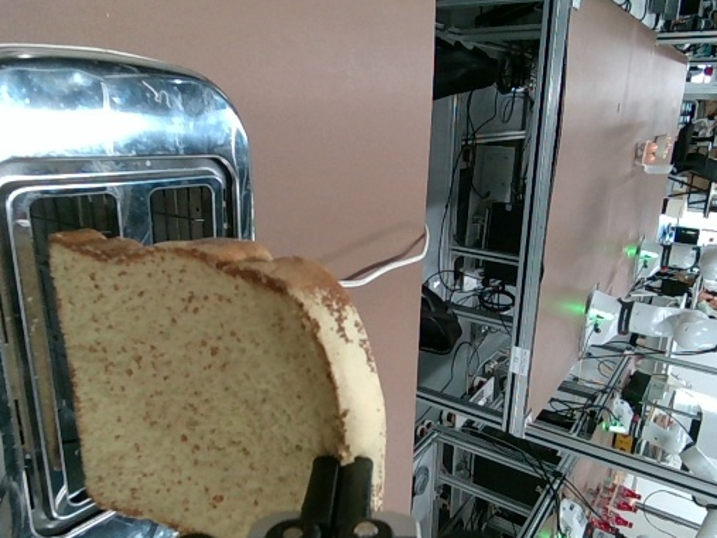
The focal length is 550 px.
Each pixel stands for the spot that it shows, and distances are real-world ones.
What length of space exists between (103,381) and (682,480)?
68.58 inches

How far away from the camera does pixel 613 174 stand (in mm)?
1900

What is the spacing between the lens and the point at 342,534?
11.4cm

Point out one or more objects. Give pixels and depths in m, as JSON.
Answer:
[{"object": "bread", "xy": [214, 391], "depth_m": 0.176}]

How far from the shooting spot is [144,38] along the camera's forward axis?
429 mm

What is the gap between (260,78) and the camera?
20.90 inches

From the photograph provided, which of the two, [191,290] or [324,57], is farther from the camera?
[324,57]

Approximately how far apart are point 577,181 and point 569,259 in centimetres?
23.5

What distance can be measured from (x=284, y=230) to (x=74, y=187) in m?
0.372

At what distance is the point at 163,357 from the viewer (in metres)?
0.185

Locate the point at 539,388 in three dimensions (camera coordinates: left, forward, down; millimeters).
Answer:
(-547, 1622, 361)

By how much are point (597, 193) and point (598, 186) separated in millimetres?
24

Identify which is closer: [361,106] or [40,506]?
[40,506]

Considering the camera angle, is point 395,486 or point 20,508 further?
point 395,486

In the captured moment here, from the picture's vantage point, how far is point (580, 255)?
1.727 meters

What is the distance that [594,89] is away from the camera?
4.970ft

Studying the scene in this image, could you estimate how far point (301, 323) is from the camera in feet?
0.486

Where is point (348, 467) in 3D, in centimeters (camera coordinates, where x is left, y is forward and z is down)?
(0.3, 14.8, 5.4)
